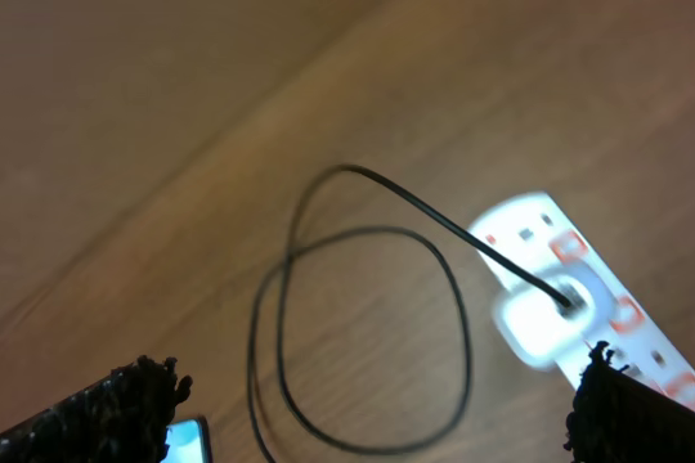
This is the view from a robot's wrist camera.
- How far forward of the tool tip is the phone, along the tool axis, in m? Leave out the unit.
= 0.206
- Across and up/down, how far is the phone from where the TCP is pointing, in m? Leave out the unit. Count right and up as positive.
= [-0.182, -0.275]
